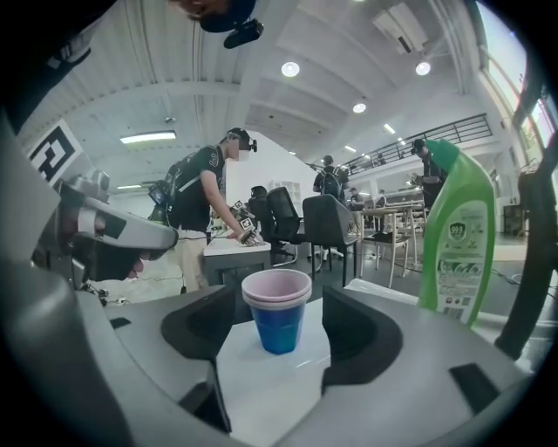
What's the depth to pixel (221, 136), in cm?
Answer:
250.1 cm
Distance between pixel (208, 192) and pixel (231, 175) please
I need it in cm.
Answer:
264.0 cm
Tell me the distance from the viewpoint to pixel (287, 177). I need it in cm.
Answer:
398.0 cm
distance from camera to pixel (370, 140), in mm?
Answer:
4590 mm
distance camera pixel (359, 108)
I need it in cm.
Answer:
352.1 cm
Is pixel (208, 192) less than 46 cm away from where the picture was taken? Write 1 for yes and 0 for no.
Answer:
0
